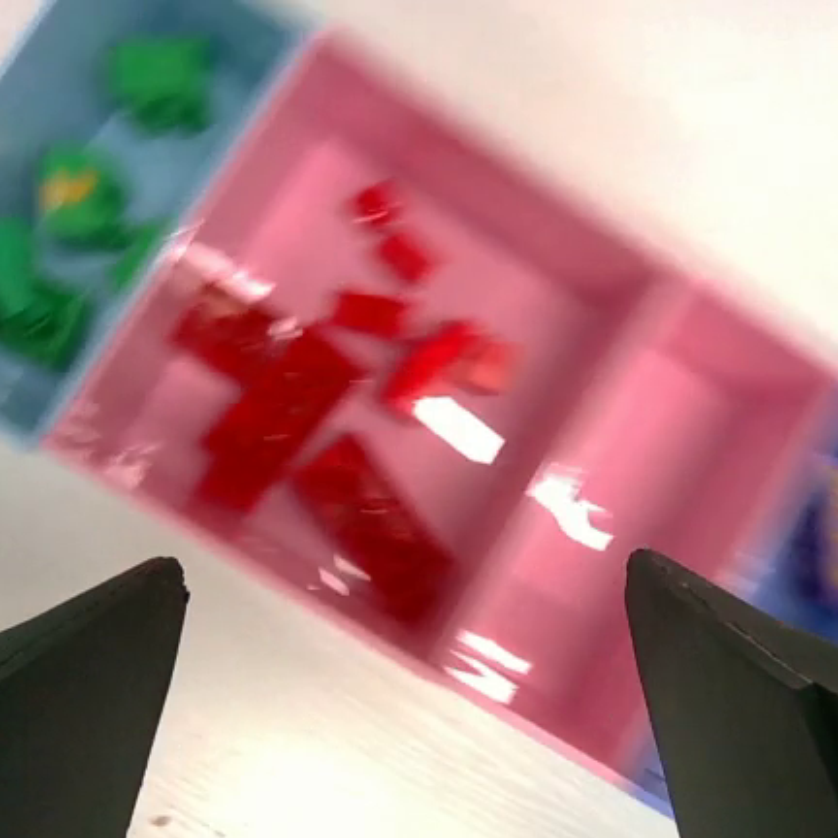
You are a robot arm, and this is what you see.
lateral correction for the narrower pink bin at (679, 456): Right.
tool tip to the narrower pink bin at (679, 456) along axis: 14 cm.
